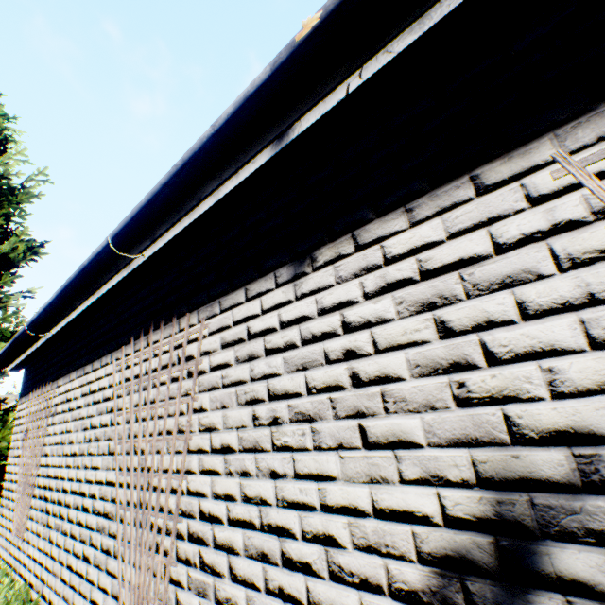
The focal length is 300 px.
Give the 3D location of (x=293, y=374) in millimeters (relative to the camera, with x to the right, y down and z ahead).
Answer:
(-44, 357, 1492)

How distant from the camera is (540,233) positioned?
96 centimetres

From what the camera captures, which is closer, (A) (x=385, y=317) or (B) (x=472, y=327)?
(B) (x=472, y=327)

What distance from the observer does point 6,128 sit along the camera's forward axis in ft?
34.7

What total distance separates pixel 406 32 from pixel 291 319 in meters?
1.33

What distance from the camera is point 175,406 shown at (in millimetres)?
2117

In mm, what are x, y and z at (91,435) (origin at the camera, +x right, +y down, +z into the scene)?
(-2084, 1310, 2984)

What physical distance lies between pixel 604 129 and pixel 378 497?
4.61ft

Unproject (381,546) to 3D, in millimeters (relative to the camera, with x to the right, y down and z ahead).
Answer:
(284, 880, 1089)

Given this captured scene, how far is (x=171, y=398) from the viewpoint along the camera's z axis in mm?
2166

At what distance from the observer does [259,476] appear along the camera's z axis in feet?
4.96

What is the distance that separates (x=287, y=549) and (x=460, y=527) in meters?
0.78

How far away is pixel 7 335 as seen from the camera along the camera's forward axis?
27.2ft

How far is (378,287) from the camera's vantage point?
1.28 meters

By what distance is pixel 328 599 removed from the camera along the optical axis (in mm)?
1177

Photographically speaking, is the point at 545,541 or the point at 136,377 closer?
the point at 545,541

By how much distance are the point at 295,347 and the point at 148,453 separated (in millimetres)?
1579

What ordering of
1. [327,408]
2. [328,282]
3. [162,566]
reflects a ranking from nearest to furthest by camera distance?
1. [327,408]
2. [328,282]
3. [162,566]

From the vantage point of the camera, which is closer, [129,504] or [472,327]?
[472,327]

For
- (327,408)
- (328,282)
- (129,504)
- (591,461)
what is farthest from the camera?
(129,504)

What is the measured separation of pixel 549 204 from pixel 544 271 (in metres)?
0.22

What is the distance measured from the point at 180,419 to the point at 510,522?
6.10ft

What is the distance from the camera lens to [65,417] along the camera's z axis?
3.58 meters
